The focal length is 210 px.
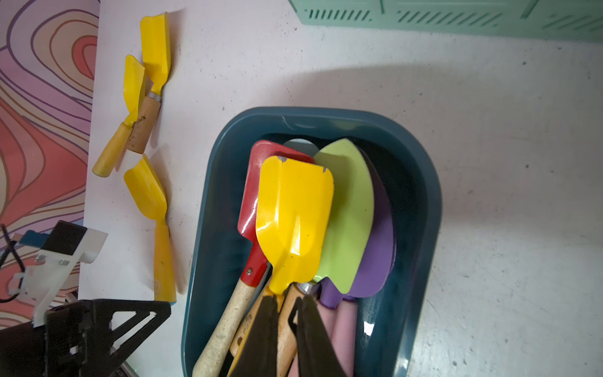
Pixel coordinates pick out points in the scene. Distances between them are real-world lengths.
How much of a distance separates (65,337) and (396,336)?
0.278m

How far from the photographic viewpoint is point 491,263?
13.9 cm

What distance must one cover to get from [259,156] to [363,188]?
0.286 ft

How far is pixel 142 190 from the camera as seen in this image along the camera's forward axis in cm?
32.3

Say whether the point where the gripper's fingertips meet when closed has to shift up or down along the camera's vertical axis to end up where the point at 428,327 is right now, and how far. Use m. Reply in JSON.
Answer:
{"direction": "down", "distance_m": 0.045}

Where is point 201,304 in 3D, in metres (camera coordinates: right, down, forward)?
(-0.087, 0.105, 0.203)

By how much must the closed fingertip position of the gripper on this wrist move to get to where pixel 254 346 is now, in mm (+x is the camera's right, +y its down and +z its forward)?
(-12, -5, -30)

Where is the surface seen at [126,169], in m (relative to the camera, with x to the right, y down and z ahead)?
(-0.302, -0.032, 0.386)

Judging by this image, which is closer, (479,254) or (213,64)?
(479,254)

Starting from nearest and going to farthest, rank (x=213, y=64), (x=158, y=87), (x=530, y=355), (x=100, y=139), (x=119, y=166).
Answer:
1. (x=530, y=355)
2. (x=213, y=64)
3. (x=158, y=87)
4. (x=119, y=166)
5. (x=100, y=139)

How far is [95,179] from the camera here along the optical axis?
45.3cm

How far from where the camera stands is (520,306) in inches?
5.21

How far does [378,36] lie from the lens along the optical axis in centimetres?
17.6

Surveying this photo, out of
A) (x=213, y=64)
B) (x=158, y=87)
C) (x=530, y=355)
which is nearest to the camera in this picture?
(x=530, y=355)

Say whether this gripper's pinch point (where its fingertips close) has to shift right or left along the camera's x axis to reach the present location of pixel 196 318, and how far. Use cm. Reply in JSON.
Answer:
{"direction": "left", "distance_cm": 9.2}

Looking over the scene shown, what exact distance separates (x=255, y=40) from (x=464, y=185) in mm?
244

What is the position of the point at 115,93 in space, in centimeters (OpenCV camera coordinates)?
(-34.8, -17.4, 41.6)

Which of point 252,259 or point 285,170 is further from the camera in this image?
point 252,259

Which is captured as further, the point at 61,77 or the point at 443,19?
the point at 61,77

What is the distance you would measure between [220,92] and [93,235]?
21.7 cm

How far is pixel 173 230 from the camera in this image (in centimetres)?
31.2

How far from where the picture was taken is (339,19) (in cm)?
18.3

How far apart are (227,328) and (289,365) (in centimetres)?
5.9

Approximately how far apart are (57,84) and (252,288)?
2.072ft

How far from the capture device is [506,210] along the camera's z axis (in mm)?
136

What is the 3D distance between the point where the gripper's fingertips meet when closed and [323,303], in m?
0.081

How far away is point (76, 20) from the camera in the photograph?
0.476 meters
